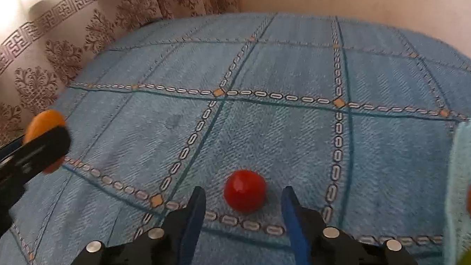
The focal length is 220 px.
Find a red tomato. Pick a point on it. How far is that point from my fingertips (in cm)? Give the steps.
Where the fingertips would meet: pixel (243, 198), depth ~ 12.9 cm
Red tomato: pixel (244, 187), depth ~ 13.2 cm
Ahead = object depth - fingertip depth = 13.2 - 12.9 = 0.3 cm
Right of the fingertips ~ 0.1 cm
Down from the fingertips ~ -0.6 cm
Distance = sqrt(ahead**2 + right**2 + down**2) = sqrt(0.3**2 + 0.1**2 + (-0.6)**2) = 0.7 cm
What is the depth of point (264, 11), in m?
0.960
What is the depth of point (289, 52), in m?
0.264
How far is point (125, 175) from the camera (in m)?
0.177
